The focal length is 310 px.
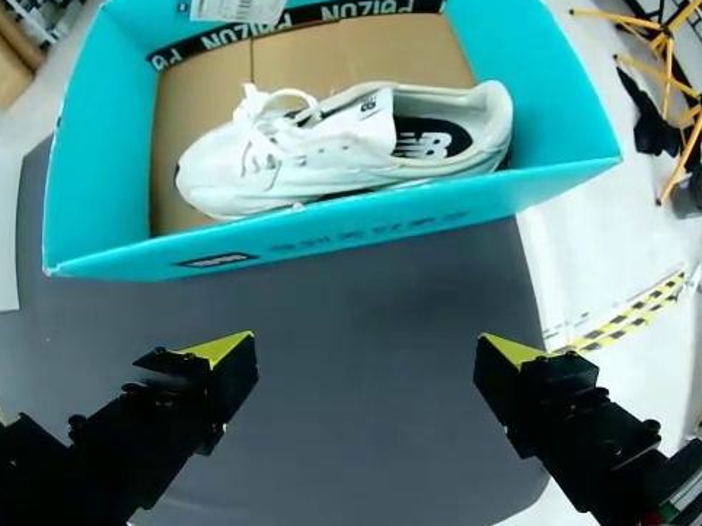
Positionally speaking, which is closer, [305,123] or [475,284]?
[305,123]

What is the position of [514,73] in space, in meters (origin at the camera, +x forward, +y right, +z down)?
(0.209, 0.147, -0.166)

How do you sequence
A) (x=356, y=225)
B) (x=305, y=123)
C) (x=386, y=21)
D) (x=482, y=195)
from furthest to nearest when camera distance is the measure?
(x=386, y=21), (x=305, y=123), (x=356, y=225), (x=482, y=195)

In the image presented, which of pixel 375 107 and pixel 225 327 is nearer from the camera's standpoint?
pixel 375 107

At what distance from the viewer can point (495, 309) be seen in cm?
27.9

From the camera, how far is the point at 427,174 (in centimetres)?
19.4

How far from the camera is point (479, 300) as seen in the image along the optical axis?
0.281 meters

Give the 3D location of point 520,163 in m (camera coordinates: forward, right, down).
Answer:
(0.249, 0.161, -0.091)

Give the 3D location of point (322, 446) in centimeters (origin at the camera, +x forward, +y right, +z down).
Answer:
(27.9, -3.1, 19.1)

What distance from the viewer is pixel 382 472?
275 mm

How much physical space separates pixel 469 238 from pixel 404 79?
18.5 cm

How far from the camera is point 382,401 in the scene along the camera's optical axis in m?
0.280

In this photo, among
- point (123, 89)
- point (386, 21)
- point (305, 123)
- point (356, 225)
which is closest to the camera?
point (356, 225)

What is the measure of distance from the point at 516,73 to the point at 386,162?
0.166m

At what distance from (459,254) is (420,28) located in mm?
277

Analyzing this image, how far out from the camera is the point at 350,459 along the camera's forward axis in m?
0.277

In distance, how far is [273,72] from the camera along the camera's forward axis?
0.297m

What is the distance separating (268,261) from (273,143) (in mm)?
116

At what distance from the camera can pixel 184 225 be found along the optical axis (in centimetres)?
28.9

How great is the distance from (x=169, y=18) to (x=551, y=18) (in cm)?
37.8

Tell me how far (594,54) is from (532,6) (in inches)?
72.72

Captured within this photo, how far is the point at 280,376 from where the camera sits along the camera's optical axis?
0.285m

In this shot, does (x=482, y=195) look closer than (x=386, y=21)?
Yes
